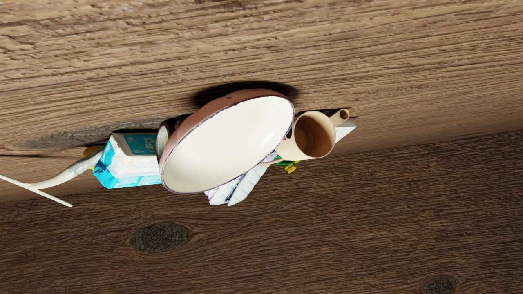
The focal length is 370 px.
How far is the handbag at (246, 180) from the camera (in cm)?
88.4
